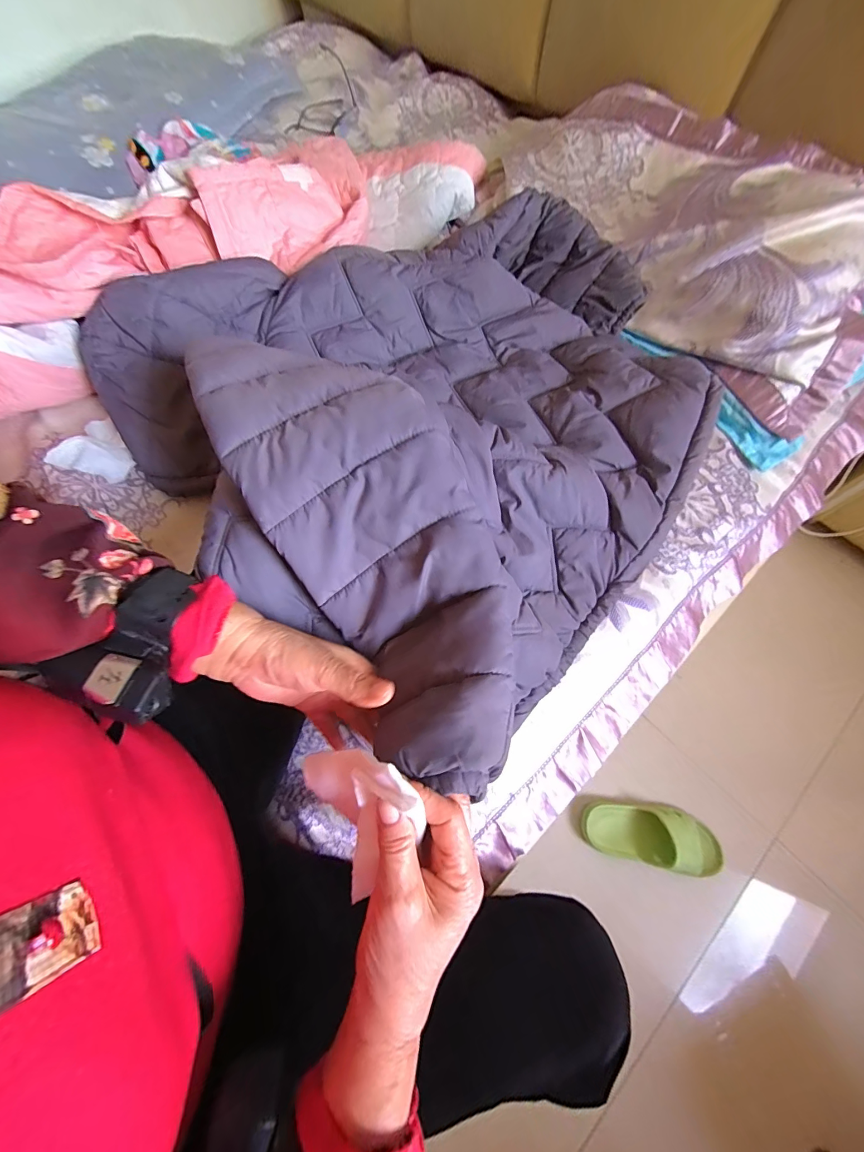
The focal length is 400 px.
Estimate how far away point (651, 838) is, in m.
0.687
